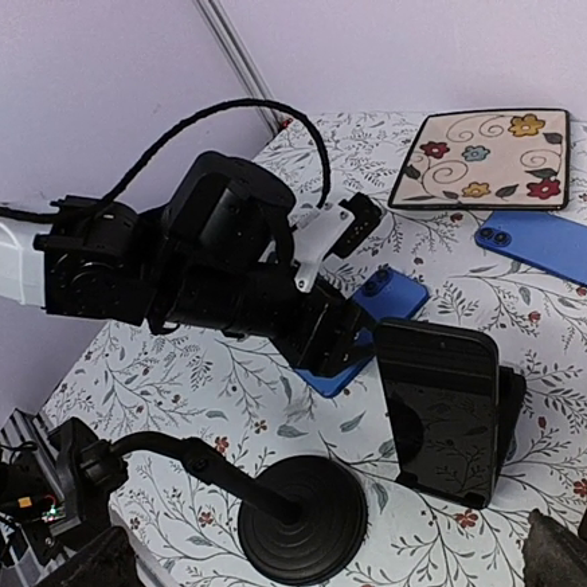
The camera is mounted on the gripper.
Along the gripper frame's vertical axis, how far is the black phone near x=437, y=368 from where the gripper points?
3.7 centimetres down

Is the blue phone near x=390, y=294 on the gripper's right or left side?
right

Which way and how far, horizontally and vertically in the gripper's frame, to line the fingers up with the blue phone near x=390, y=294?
6.6 centimetres right, 8.4 centimetres down

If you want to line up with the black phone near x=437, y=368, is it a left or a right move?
right

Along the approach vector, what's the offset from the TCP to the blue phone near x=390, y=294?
approximately 36.1 centimetres

